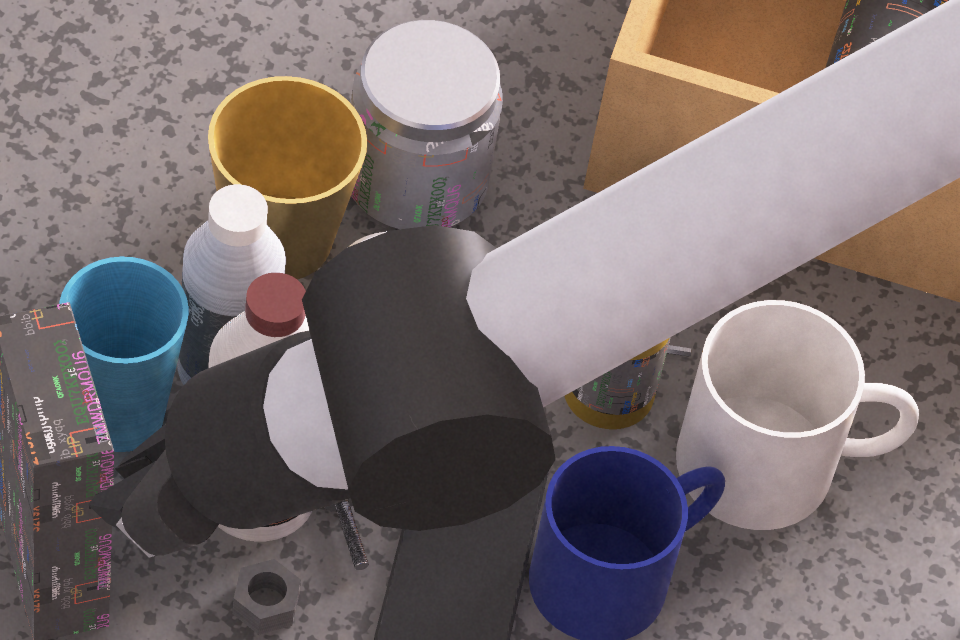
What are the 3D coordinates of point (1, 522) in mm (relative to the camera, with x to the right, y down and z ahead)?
(-252, 107, 1878)

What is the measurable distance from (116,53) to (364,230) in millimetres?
186

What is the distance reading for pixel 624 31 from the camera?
6.421ft

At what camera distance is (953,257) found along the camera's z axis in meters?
1.995

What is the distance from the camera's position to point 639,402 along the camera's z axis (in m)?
1.938

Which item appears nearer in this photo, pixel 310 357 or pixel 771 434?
pixel 310 357

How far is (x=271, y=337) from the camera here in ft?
5.786

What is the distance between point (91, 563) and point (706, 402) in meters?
0.333

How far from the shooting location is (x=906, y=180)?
1.344m

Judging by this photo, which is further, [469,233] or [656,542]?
[656,542]

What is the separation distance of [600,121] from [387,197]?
0.126 m

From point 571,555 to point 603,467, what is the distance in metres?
0.066

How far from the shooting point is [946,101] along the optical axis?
52.65 inches

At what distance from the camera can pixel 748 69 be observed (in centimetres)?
210.2

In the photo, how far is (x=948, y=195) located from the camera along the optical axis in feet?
6.409

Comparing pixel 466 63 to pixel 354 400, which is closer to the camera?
pixel 354 400

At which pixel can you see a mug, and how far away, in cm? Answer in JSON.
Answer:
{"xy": [613, 540], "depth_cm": 190.9}

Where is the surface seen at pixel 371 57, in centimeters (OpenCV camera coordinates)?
(-6.0, -14.4, 195.7)
